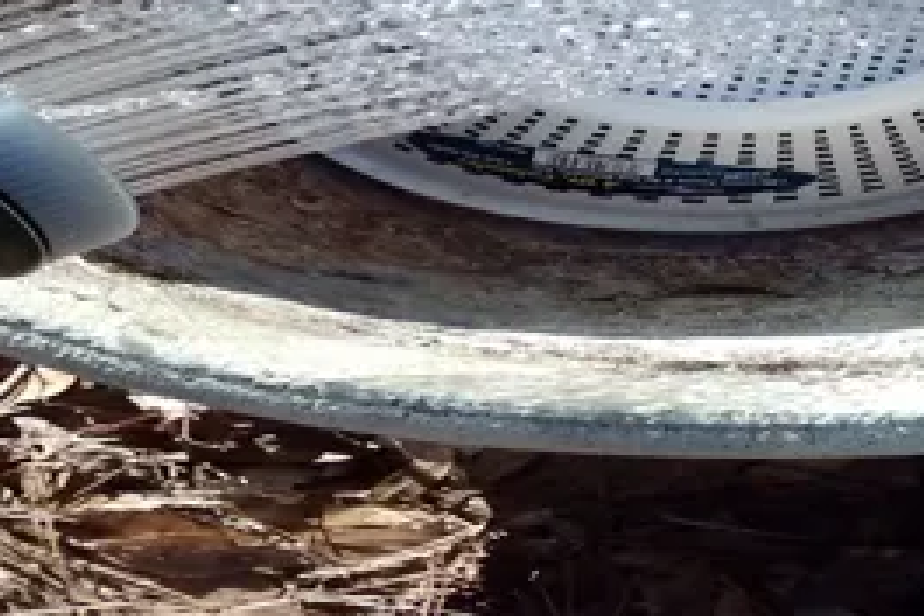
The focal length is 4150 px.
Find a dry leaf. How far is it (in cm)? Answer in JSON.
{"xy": [183, 547], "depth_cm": 107.6}
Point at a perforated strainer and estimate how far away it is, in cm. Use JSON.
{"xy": [817, 99], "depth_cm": 105.9}
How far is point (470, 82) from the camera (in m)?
1.081
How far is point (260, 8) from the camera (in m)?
1.113
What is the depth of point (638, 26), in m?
1.094
